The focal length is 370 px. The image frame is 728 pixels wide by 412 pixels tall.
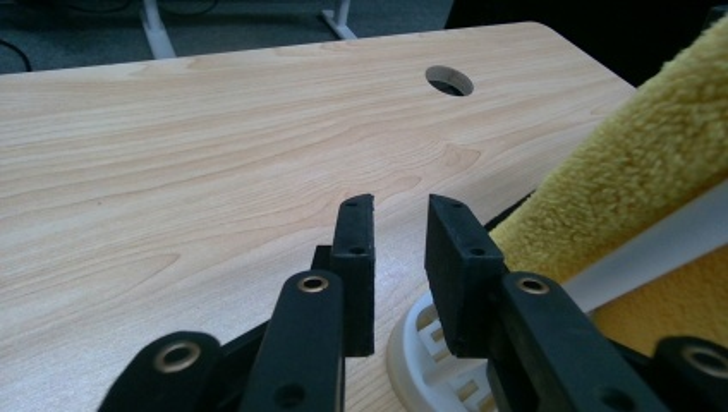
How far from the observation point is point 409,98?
1.076ft

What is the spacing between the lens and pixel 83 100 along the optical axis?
0.24 m

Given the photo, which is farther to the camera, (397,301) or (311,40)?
(311,40)

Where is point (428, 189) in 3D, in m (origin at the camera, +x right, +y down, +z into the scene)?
(0.045, -0.012, 0.263)

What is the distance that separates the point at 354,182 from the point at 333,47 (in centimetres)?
17.1

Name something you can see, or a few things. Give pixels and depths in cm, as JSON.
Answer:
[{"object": "white slotted rack", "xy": [428, 356], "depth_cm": 16.1}]

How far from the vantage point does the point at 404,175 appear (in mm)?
267

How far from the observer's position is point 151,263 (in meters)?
0.19

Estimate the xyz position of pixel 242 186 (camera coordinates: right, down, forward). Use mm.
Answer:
(-75, -13, 230)

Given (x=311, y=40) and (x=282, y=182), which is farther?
(x=311, y=40)

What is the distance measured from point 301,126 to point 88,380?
0.19 meters

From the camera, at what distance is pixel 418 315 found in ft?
0.57

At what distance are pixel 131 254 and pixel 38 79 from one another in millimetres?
157

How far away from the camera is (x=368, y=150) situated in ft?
0.90

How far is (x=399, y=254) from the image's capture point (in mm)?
225

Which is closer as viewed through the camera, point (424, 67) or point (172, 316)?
point (172, 316)

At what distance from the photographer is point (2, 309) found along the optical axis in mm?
161
